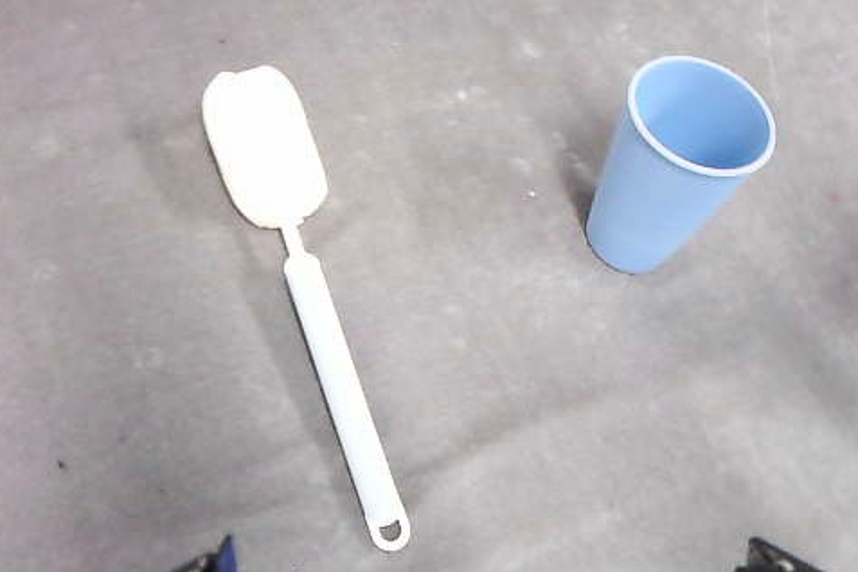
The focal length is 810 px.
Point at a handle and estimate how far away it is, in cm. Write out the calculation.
Position in the image: (387, 518)
Endpoints: (297, 250), (396, 549)
Size in the image = sqrt((396 - 297)^2 + (549 - 250)^2) = 315 px
Actual size ≈ 17.0 cm
Distance = focal length * actual size / size in the image = 810 * 17.0 / 315 = 43.7 cm
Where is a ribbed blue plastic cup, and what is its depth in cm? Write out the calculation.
Position in the image: (695, 134)
Endpoints: (586, 230), (742, 77)
Size in the image = sqrt((742 - 586)^2 + (230 - 77)^2) = 219 px
Actual size ≈ 12.0 cm
Distance = focal length * actual size / size in the image = 810 * 12.0 / 219 = 44.4 cm
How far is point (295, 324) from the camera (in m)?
0.448
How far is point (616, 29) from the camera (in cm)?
62.4
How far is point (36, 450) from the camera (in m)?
0.386
